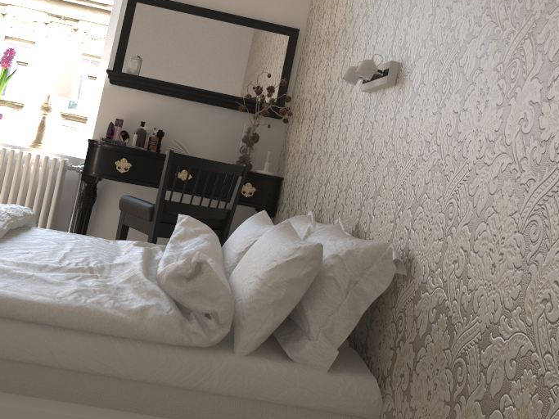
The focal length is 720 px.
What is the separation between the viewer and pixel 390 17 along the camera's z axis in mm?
2356

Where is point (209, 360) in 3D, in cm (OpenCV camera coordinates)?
(-16, 35, 174)

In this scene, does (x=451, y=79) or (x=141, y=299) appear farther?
(x=141, y=299)

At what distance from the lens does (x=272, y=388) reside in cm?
176

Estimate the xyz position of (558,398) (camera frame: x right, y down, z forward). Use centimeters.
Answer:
(39, 26, 107)

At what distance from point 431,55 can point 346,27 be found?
1.28m

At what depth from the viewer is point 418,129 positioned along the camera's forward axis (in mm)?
1872

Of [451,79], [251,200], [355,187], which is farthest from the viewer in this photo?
[251,200]

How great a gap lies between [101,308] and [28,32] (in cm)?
323

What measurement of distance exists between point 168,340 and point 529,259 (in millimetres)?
867

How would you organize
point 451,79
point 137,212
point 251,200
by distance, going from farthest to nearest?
point 251,200
point 137,212
point 451,79

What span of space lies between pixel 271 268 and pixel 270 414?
1.09 ft

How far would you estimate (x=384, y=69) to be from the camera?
2221mm

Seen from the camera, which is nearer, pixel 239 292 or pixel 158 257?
pixel 239 292

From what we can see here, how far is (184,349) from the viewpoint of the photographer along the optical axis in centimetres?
174

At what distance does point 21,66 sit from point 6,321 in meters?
3.14

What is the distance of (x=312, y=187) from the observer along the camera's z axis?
126 inches

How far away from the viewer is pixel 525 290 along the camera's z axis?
3.94 feet

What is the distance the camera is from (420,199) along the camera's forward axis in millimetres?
1773

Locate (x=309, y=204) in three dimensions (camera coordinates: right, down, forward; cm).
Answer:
(13, -3, 318)

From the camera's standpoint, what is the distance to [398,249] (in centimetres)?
188

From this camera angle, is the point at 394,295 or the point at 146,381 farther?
the point at 394,295

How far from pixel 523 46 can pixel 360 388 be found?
2.94 feet
